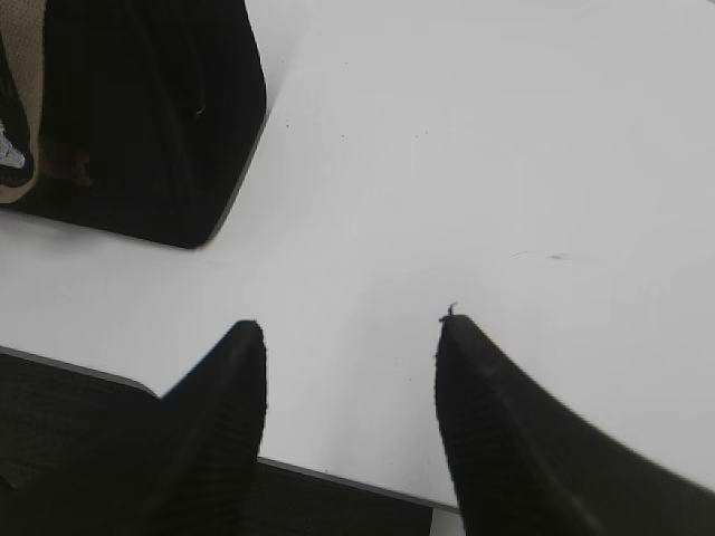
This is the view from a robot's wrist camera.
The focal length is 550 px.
How far back from the lens is the spot at (x=522, y=355)?
Answer:
35.0 cm
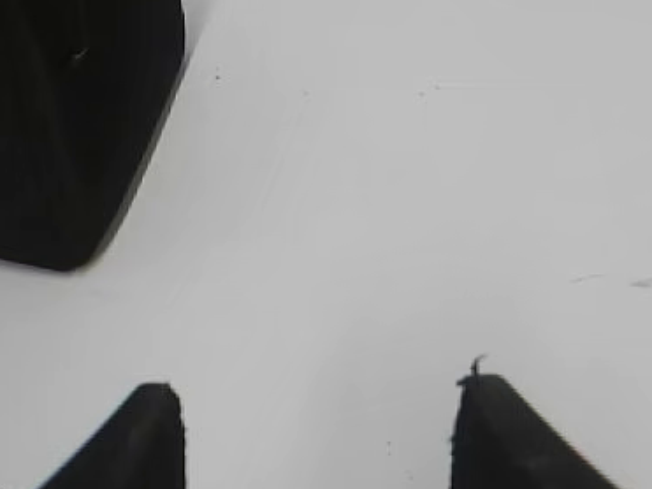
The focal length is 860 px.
How far back from the lens is the spot at (x=137, y=416)?
Answer:
10.3 cm
